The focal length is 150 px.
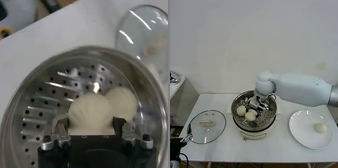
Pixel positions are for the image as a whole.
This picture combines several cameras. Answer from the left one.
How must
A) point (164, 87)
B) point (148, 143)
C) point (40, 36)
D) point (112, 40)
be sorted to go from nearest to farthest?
point (148, 143) → point (40, 36) → point (112, 40) → point (164, 87)

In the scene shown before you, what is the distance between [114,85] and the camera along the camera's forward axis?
327 millimetres

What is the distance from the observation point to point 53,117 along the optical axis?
28.4 cm

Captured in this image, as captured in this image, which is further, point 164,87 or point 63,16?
point 164,87

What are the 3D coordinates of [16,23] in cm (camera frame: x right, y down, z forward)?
(-38.3, -34.1, 85.6)

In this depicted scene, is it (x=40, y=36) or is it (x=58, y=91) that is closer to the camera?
(x=58, y=91)

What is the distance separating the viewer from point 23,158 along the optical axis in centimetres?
26.5

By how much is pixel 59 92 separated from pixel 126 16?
1.277 ft

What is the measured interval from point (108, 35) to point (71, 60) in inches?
10.11

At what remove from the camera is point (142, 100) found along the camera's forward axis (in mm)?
331

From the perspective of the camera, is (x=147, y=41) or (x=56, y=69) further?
(x=147, y=41)

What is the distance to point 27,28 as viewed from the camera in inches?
16.85

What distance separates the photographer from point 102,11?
497 millimetres

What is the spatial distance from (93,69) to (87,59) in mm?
23

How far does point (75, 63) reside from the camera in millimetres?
299

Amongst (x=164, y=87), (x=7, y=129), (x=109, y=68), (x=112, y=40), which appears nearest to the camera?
(x=7, y=129)

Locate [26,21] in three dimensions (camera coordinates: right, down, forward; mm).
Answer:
(-334, -362, 877)

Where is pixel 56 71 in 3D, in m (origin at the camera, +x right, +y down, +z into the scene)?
(-0.051, -0.023, 0.287)

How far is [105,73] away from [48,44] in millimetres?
213

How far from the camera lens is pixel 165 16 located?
55.3 cm

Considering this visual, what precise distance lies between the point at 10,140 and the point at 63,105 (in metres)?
0.11

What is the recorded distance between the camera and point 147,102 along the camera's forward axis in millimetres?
318
